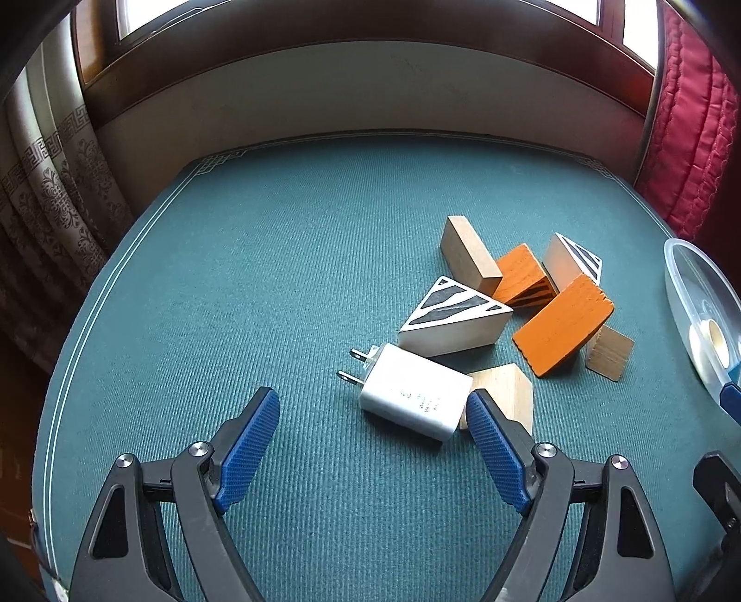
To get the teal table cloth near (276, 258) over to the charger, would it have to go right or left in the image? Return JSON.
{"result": "right"}
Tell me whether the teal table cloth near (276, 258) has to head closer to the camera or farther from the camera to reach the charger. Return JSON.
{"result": "closer"}
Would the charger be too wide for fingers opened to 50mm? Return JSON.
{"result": false}
